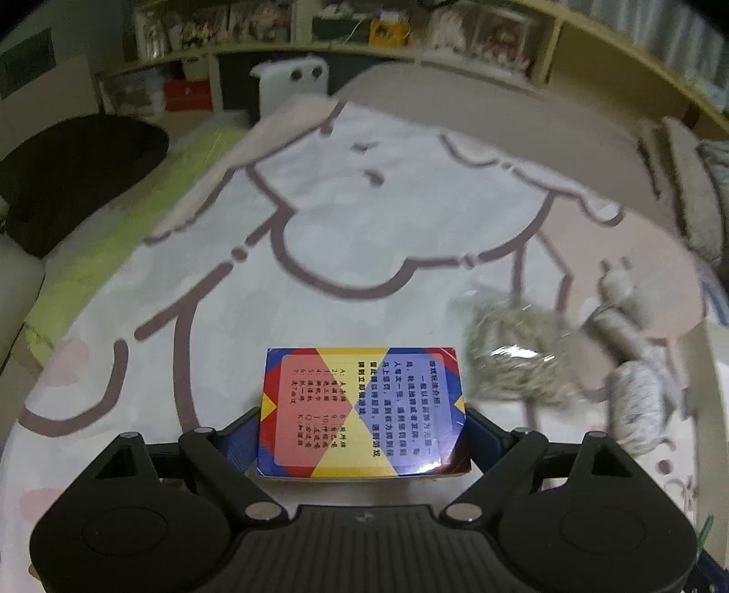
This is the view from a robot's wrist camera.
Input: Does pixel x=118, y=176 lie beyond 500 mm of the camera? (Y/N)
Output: Y
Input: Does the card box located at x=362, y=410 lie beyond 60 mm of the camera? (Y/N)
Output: Y
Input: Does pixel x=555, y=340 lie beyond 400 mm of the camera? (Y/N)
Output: N
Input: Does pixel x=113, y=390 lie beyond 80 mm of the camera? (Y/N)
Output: Y
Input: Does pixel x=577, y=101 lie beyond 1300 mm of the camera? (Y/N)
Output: N
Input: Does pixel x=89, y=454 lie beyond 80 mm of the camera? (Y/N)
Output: Y
